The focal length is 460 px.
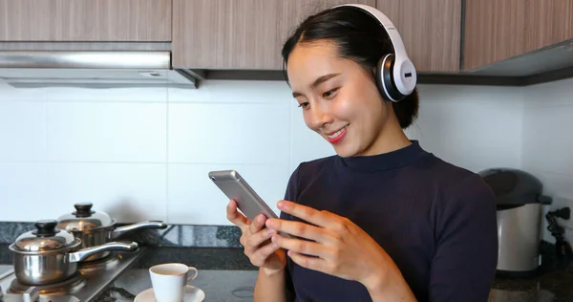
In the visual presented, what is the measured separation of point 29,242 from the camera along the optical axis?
1.14 metres

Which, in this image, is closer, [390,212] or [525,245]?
[390,212]

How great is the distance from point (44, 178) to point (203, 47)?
764 mm

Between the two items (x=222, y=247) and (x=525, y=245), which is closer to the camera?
(x=525, y=245)

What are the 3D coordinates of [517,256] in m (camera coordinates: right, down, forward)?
(0.62, 0.28, 1.22)

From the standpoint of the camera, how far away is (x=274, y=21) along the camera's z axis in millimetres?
1167

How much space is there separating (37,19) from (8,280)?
0.69 meters

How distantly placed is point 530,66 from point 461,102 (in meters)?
0.30

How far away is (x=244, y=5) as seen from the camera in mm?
1167

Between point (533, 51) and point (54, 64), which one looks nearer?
point (533, 51)

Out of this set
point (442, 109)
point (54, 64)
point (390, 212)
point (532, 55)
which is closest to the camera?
point (390, 212)

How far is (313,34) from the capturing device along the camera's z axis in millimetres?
782

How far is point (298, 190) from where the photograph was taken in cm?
95

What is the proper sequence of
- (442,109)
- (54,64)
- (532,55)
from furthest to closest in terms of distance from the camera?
(442,109), (54,64), (532,55)

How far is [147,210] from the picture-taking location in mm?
1515

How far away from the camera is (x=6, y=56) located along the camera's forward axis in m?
1.17

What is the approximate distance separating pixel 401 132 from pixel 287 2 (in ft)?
1.69

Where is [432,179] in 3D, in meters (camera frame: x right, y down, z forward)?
(0.25, 0.05, 0.78)

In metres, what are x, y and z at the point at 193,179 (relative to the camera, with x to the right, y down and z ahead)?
(-0.31, 0.09, 1.50)

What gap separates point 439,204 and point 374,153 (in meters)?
0.15

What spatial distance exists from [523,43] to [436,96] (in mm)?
560

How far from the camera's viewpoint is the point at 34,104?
1494 mm

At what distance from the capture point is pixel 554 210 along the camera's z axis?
1.32 m
